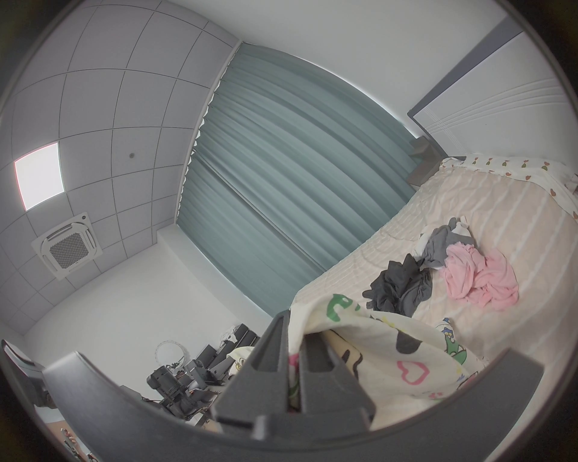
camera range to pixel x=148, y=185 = 1735 mm.
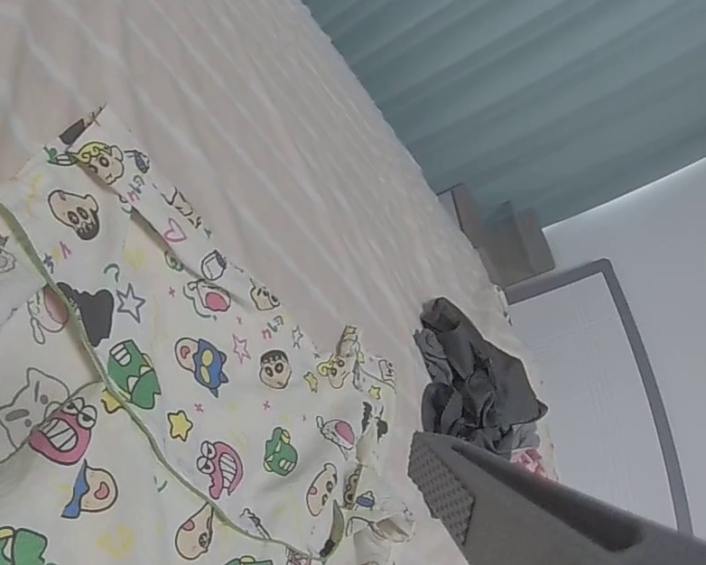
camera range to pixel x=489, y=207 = 2068 mm.
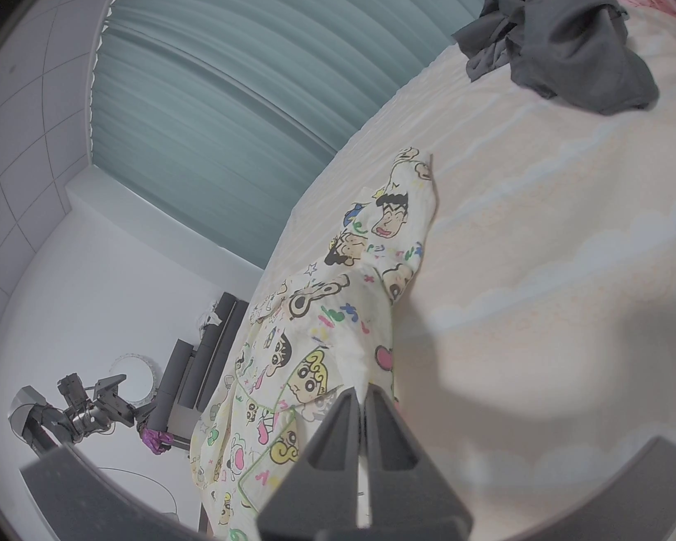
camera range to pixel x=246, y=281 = 2393 mm.
